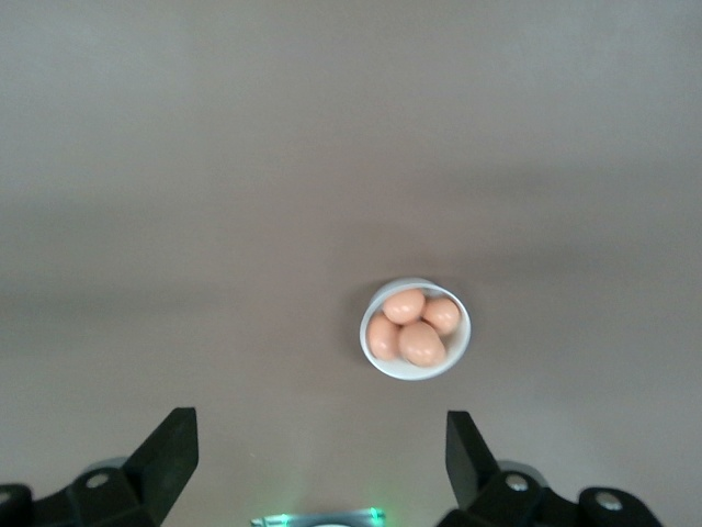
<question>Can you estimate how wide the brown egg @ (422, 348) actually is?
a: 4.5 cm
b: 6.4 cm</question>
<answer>a</answer>
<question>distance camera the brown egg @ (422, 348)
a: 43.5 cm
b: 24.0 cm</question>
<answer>a</answer>
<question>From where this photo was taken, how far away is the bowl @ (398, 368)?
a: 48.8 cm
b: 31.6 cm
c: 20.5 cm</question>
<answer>a</answer>
